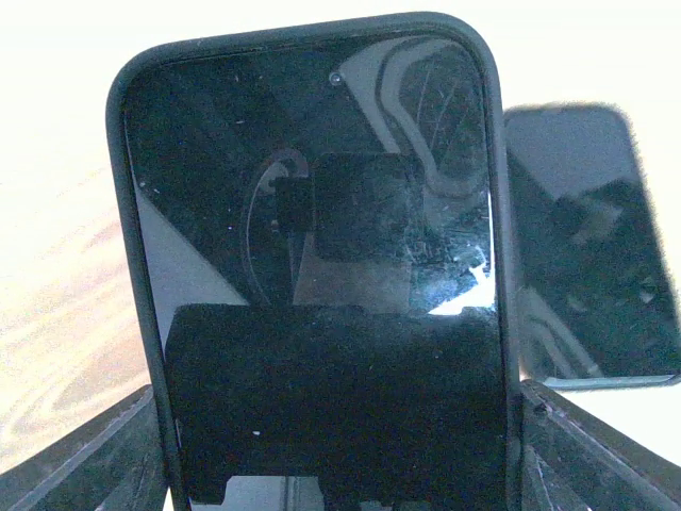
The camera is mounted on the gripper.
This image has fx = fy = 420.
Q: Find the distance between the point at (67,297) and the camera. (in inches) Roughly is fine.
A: 9in.
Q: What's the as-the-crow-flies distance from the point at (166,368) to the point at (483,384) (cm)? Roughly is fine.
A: Estimated: 6cm.
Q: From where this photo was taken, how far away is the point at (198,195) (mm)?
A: Maybe 81mm.
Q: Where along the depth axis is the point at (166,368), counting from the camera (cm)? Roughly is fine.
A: Its depth is about 8cm.
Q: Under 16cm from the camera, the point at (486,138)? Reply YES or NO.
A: YES
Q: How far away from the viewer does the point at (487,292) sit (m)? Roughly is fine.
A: It's about 0.08m away.
